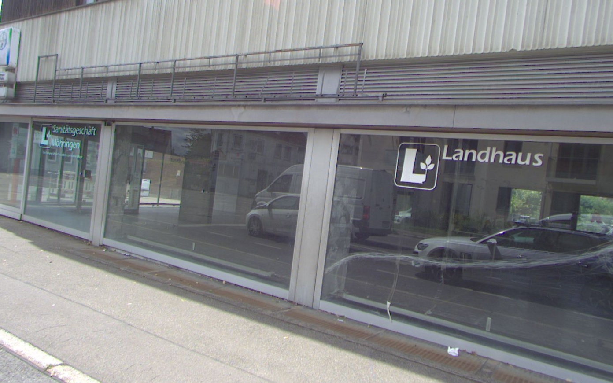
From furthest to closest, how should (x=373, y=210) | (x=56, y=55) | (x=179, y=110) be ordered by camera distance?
(x=373, y=210) > (x=56, y=55) > (x=179, y=110)

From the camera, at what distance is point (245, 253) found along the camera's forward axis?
869cm

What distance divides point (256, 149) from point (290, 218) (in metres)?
2.23

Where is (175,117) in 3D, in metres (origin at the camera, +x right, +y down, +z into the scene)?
(-2.02, -1.10, 6.84)

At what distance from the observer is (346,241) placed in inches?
236

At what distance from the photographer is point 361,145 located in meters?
6.13

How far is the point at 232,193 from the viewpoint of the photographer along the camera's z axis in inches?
785

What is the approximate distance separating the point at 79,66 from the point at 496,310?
8823 millimetres

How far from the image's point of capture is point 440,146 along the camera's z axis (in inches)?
188

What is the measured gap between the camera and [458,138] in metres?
4.72

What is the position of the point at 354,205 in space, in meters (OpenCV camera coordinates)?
(0.67, 0.19, 6.08)

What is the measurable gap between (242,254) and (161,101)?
311 cm

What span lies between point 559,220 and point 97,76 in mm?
13216

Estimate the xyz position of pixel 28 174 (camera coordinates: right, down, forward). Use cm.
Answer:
(-632, -36, 1011)

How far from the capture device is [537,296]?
7.85m

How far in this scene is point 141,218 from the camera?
1278 centimetres

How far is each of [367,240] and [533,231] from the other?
532 cm

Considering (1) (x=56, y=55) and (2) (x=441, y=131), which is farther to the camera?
(1) (x=56, y=55)

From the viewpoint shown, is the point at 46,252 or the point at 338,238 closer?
the point at 338,238

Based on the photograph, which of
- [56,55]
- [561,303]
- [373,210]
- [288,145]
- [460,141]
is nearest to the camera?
[460,141]

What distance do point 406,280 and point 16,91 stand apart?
988 centimetres

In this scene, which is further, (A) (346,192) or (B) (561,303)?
(B) (561,303)

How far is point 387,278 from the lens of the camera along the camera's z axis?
309 inches
